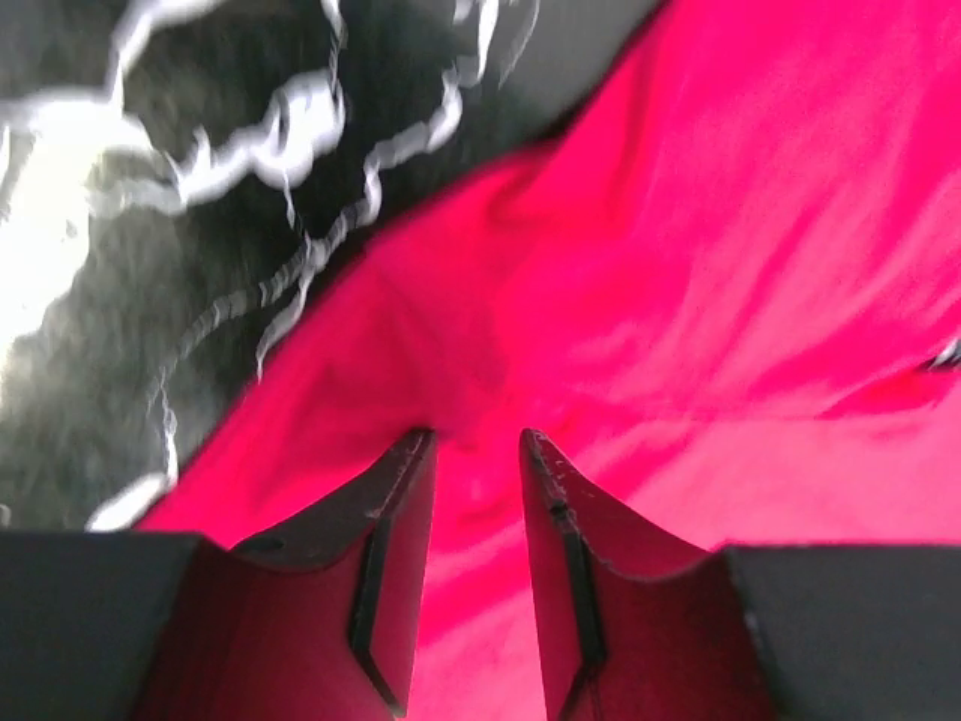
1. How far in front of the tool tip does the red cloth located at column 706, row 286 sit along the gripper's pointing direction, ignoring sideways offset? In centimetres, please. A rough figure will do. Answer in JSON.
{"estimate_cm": 4}
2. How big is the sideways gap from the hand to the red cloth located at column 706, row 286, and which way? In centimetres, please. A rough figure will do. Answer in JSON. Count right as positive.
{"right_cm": 6}
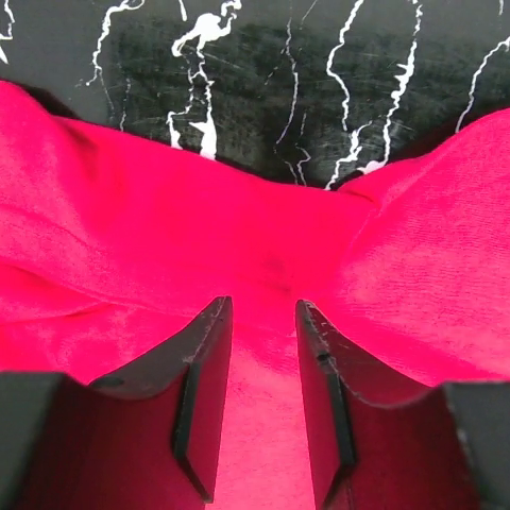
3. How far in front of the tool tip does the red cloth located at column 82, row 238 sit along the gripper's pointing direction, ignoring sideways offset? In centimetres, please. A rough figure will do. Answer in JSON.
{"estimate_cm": 2}
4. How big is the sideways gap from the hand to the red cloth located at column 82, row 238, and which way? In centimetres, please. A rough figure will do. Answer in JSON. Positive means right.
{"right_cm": -7}
